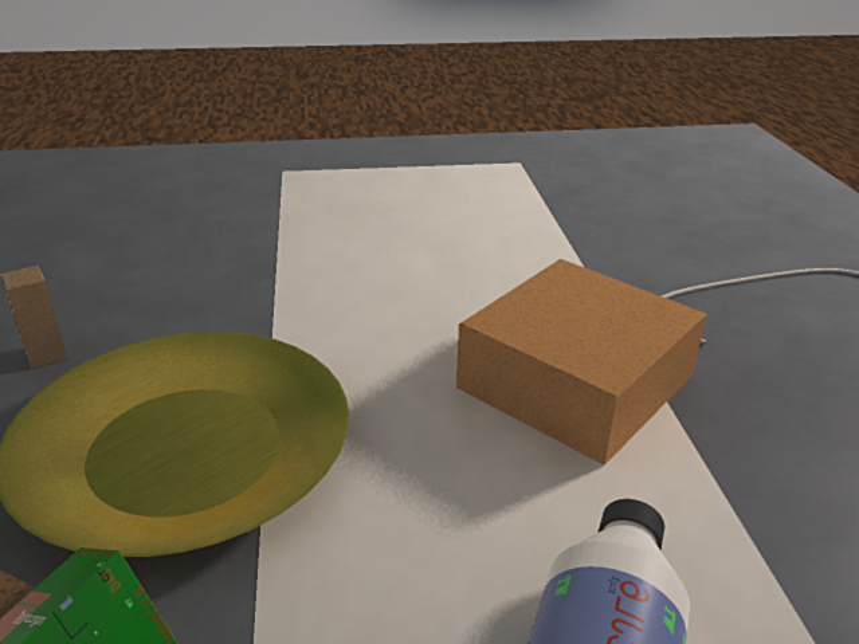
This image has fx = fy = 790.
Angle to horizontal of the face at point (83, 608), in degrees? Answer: 66
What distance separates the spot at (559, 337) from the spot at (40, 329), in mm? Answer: 342
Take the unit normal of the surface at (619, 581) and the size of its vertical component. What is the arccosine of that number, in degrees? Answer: 0
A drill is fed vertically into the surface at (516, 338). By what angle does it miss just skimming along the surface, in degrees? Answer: 90
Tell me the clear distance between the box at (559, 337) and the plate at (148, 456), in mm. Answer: 78
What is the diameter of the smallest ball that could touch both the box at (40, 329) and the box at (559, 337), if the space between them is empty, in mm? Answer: 270
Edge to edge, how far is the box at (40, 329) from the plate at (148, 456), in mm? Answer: 44
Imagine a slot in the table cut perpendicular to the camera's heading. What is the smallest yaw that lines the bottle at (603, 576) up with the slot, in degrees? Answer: 69
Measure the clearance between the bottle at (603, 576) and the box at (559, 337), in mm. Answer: 69
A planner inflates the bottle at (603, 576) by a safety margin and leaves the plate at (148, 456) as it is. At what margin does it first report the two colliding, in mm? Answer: 131
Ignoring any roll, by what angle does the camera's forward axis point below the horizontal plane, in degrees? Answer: 33
